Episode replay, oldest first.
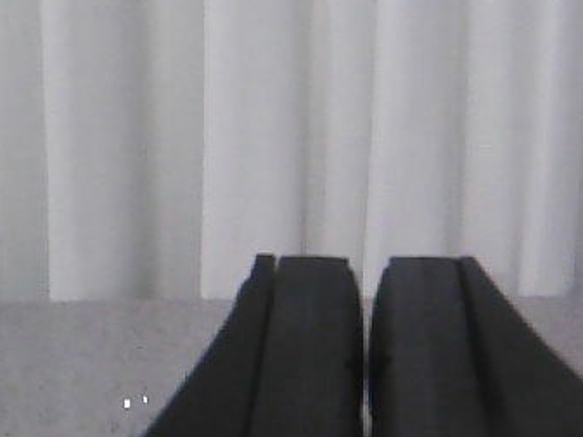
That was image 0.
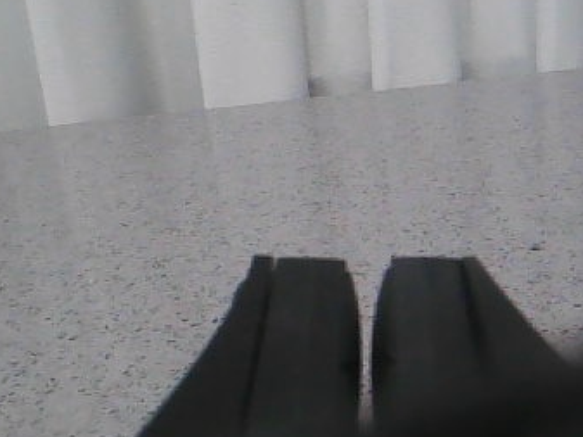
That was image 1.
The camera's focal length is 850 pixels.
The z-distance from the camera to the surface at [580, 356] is 308 mm.
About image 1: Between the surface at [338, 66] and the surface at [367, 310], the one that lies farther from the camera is the surface at [338, 66].
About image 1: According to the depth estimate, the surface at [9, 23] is 744 mm from the camera.
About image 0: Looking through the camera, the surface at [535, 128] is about 742 mm away.
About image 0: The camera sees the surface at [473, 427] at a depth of 82 mm.
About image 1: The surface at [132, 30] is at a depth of 747 mm.
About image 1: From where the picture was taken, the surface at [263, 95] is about 740 mm away.
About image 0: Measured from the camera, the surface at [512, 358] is 87 mm away.
